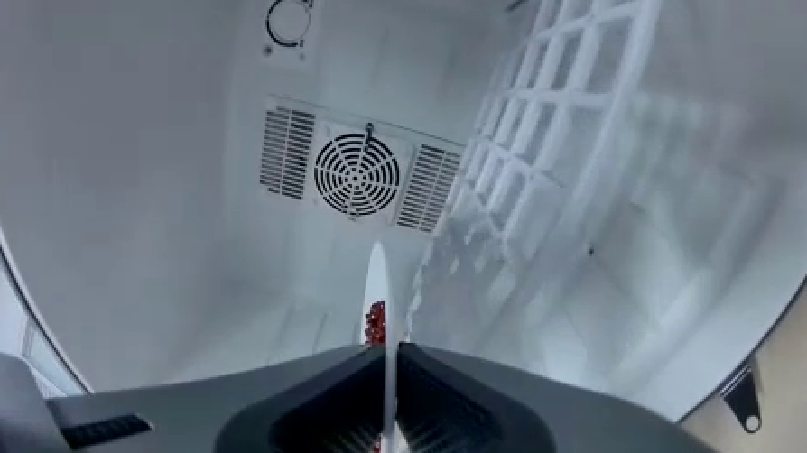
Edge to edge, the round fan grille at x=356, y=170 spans 8 centimeters.
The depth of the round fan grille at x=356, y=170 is 25 centimeters.
